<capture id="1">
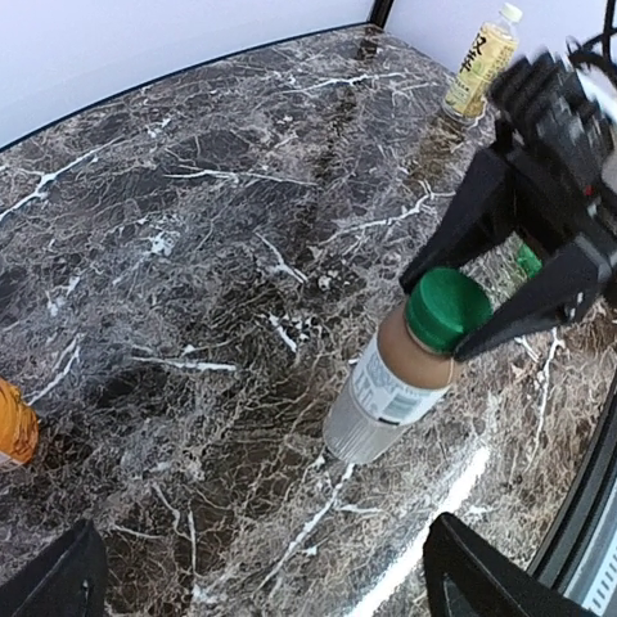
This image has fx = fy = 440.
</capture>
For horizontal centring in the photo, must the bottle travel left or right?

Left.

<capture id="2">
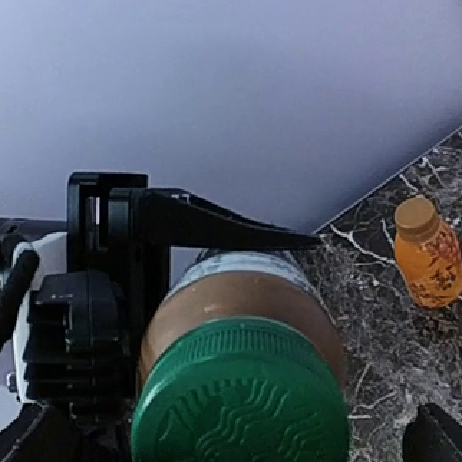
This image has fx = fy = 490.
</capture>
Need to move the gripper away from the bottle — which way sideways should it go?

Left.

